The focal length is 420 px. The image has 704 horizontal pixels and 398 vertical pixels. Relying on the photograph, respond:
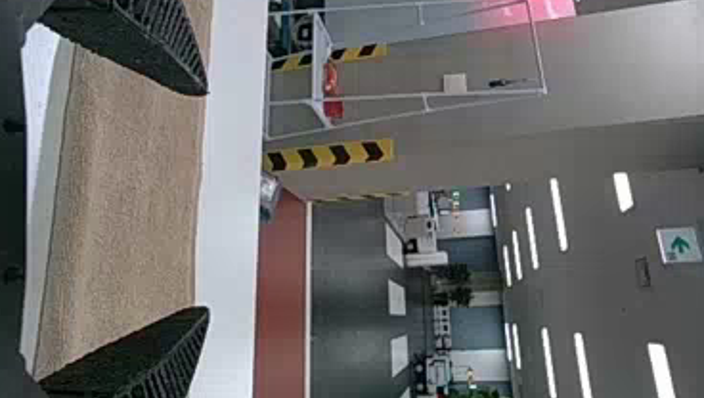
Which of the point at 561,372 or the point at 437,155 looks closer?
the point at 437,155

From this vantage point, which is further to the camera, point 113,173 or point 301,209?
point 301,209

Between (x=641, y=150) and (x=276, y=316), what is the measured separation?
234.4 centimetres

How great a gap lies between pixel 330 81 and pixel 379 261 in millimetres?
4161

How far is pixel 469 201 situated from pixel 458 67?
11.77m

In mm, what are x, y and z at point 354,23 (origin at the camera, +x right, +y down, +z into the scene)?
(20, -1082, 2561)

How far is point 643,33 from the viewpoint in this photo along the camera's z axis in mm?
2053

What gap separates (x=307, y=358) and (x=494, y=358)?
1180.8 centimetres

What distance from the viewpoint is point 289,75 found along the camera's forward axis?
2523mm

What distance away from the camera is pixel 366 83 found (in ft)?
7.84

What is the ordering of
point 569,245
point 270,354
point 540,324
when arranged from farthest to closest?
point 540,324 → point 569,245 → point 270,354

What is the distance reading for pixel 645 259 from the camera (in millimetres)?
3396

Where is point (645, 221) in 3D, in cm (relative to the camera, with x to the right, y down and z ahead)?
(248.0, 18.5, 335.6)

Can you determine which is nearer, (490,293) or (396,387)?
(396,387)

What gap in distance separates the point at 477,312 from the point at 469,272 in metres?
1.32

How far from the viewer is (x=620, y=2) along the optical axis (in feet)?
12.04

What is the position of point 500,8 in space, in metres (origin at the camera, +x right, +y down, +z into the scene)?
(0.857, -1.100, 2.344)

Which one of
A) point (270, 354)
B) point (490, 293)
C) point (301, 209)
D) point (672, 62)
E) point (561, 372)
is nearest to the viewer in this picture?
point (672, 62)

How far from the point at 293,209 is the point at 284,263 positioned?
41.9 centimetres

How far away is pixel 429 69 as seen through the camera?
2315 millimetres

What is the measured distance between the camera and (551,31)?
2185 millimetres

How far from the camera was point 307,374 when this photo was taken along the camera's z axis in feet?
9.63

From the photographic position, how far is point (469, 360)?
1315.9 centimetres
